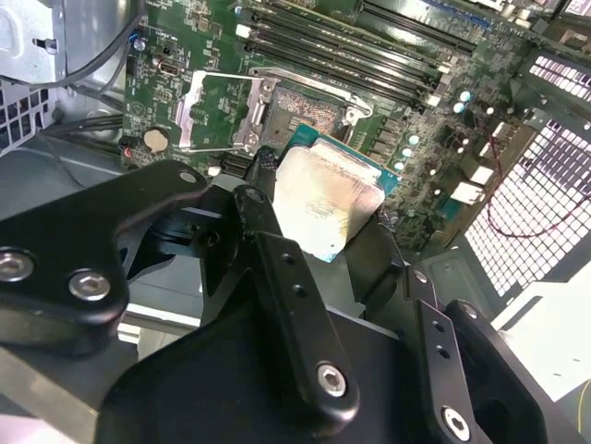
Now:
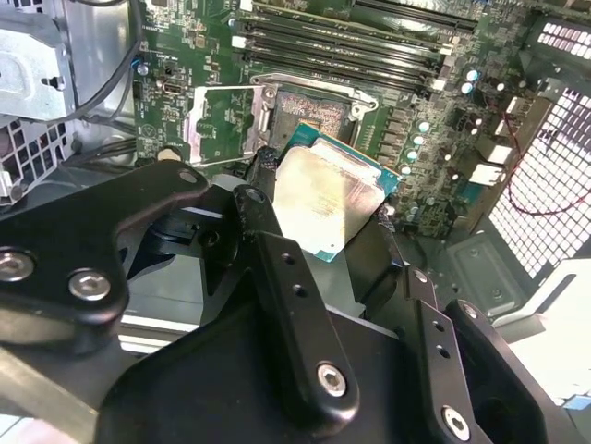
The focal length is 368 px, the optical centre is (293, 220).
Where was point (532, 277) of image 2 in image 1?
[500, 295]
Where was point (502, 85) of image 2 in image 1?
[492, 109]
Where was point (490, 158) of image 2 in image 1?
[473, 178]
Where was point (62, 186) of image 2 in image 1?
[38, 155]
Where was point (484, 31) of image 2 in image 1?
[481, 56]
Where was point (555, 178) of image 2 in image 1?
[531, 204]
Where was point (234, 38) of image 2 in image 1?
[238, 26]
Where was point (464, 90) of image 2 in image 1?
[456, 109]
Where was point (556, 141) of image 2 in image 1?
[536, 168]
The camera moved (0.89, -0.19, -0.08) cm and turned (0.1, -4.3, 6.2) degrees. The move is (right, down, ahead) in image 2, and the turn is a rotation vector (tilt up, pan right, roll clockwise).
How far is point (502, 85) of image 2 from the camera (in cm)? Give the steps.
Match in image 1: (492, 109)
Lens distortion: small
Without the rotation = (492, 109) rotated by (-0.1, 4.3, -6.2) degrees = (515, 82)
Disparity in x = 515 - 502 = 13 px
Pixels from centre = 515 - 293 = 222 px
Depth = (focal length * move right - pixels from centre * move ahead) / disparity = (368 * 0.89 - 222 * (-0.08)) / 13 = (327.52 - (-17.76)) / 13 = 345.28 / 13 = 26.6 cm
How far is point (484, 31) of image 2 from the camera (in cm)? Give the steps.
Match in image 1: (481, 56)
Lens distortion: small
Without the rotation = (481, 56) rotated by (-0.1, 4.3, -6.2) degrees = (497, 28)
Disparity in x = 497 - 484 = 13 px
Pixels from centre = 497 - 293 = 204 px
Depth = (focal length * move right - pixels from centre * move ahead) / disparity = (368 * 0.89 - 204 * (-0.08)) / 13 = (327.52 - (-16.32)) / 13 = 343.84 / 13 = 26.4 cm
